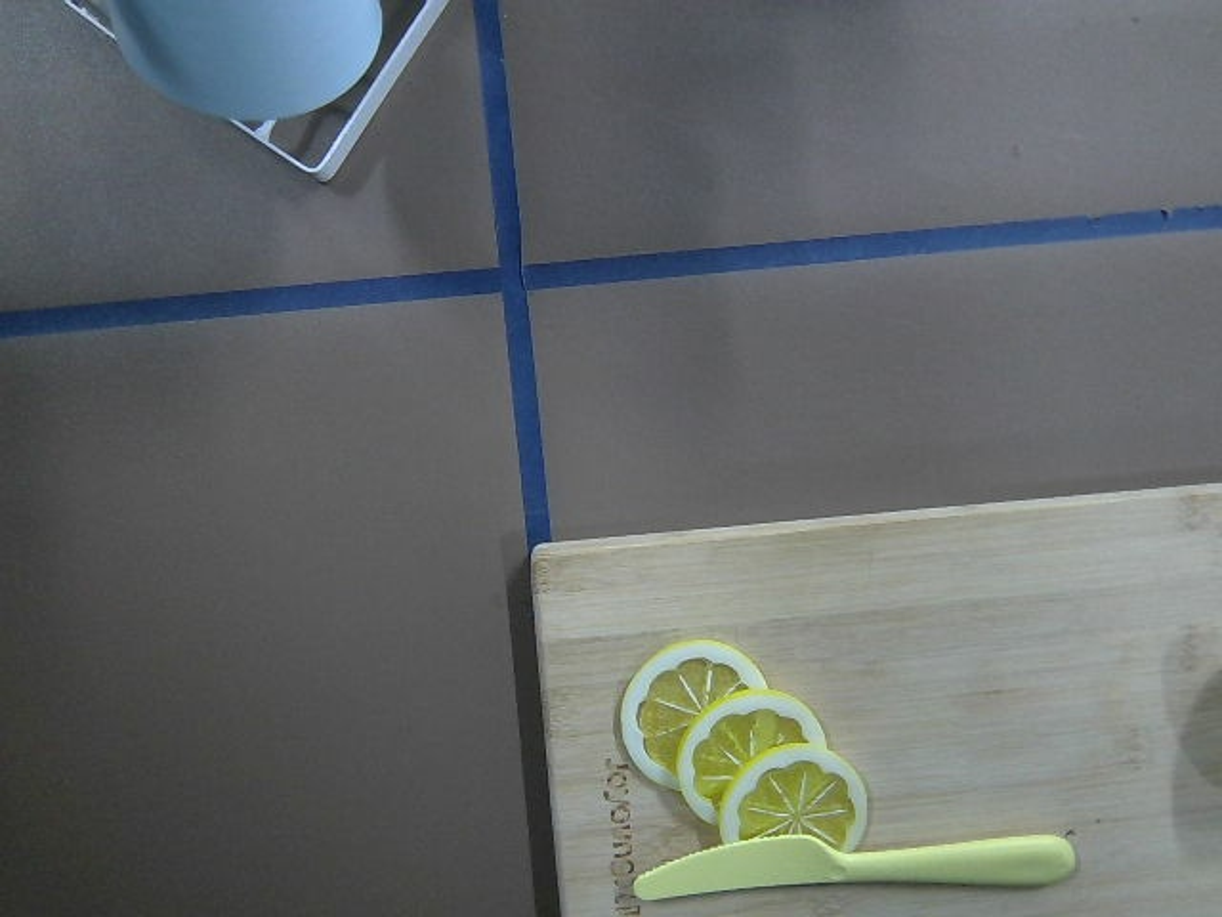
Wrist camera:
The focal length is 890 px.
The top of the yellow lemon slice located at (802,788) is 22 millimetres above the work surface.
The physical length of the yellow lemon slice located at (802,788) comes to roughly 56 millimetres.
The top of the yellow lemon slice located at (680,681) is 17 millimetres above the work surface.
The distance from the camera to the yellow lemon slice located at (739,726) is 340 millimetres.
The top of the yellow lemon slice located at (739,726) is 21 millimetres above the work surface.
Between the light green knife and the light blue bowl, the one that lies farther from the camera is the light green knife.
